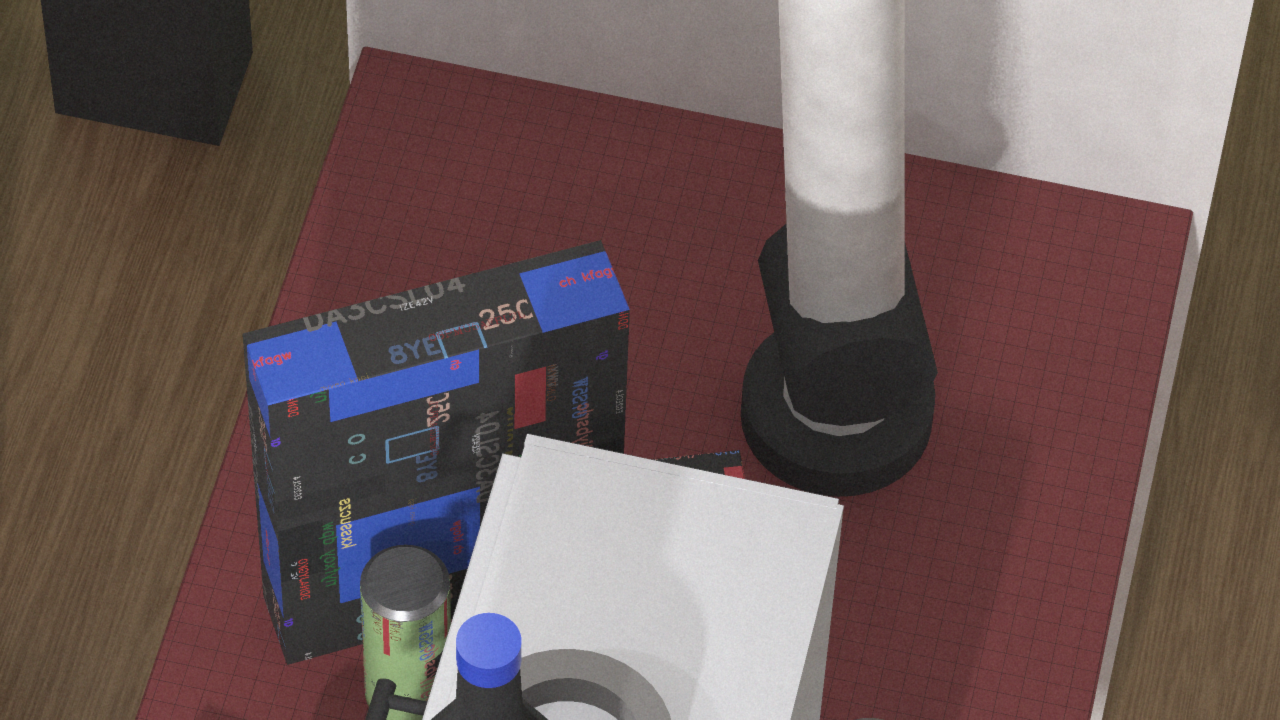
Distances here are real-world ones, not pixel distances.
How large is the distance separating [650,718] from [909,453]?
54.6 centimetres

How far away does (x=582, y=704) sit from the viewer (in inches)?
96.66

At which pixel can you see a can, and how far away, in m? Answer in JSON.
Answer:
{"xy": [404, 621], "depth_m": 2.729}

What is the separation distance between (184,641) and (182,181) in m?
1.384

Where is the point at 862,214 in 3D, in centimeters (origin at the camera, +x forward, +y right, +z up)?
(273.1, 13.1, 8.5)

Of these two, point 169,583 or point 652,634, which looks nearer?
point 652,634

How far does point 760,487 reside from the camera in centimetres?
253.5

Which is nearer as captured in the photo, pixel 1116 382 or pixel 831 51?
pixel 831 51

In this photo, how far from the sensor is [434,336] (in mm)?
2653

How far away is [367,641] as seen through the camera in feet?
9.094

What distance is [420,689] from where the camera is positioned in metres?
2.796

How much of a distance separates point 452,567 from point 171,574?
1.173 m

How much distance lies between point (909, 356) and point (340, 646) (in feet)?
1.287

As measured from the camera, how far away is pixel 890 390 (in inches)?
112.73

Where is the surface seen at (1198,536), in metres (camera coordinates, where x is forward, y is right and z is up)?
(4.015, 0.482, -0.152)

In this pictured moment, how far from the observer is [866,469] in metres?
2.915

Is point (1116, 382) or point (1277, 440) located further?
point (1277, 440)

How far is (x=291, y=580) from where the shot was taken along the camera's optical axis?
109.54 inches
